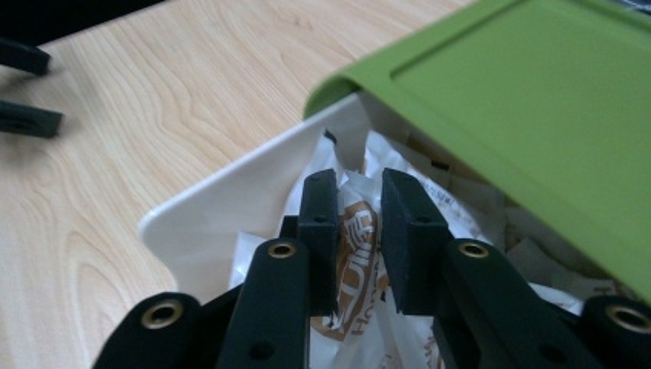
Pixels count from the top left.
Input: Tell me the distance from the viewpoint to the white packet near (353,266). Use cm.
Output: 9.4 cm
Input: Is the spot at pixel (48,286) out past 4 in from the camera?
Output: yes
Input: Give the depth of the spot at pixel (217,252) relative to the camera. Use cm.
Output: 14.1 cm
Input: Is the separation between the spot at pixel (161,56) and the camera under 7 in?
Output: no
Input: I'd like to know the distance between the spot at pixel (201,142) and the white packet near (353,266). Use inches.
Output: 8.6 in
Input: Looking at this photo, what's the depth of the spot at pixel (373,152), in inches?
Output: 5.6 in
